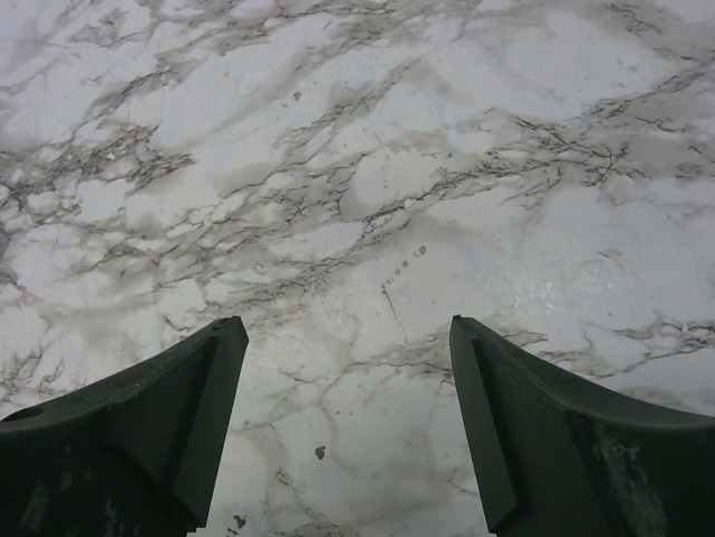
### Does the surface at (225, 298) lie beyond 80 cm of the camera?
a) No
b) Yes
a) No

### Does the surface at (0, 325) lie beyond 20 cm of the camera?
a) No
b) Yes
b) Yes

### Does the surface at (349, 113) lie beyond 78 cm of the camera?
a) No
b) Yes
a) No

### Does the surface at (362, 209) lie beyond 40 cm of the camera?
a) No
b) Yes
a) No

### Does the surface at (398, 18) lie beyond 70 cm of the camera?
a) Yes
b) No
b) No

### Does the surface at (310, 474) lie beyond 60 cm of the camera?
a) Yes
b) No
b) No

